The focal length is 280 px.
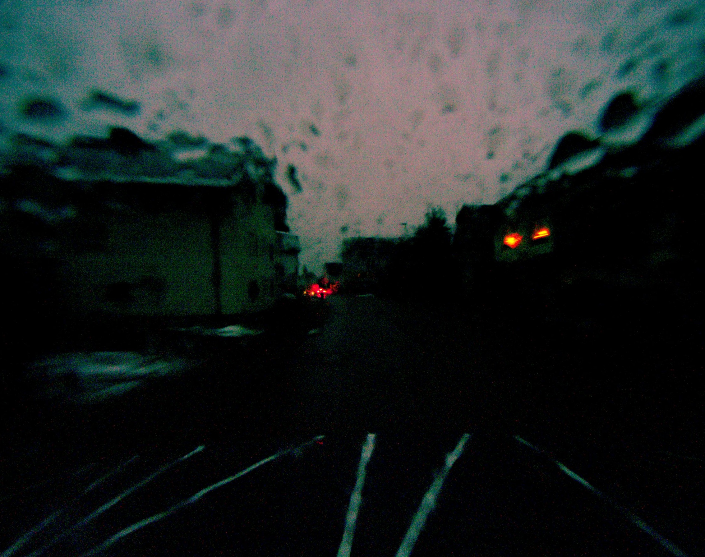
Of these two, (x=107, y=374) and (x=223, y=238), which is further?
(x=223, y=238)

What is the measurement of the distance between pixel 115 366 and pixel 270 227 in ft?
48.3

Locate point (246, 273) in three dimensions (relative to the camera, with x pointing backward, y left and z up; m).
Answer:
(-14.14, 5.09, 0.20)

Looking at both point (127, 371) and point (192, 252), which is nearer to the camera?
point (127, 371)

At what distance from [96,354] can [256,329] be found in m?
5.12

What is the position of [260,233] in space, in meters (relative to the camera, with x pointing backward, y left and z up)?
(-17.27, 5.37, 2.62)

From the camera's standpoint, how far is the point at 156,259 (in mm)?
12743

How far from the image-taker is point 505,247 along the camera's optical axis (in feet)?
57.2

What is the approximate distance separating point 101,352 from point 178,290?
16.9ft

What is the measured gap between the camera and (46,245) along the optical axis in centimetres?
1242

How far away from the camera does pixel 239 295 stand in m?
13.0

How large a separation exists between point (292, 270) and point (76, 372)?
27039 millimetres

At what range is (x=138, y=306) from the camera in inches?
502

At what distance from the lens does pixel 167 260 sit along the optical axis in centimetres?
1278

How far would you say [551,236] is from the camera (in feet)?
42.0

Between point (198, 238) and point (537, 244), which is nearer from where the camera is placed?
point (198, 238)

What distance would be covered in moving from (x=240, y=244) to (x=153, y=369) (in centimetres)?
791

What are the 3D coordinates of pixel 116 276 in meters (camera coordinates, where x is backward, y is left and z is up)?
(-12.65, 9.87, 0.05)

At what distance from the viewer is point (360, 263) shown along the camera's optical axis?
6965 centimetres

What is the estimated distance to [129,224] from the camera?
12668mm

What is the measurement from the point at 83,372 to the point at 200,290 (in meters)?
7.01
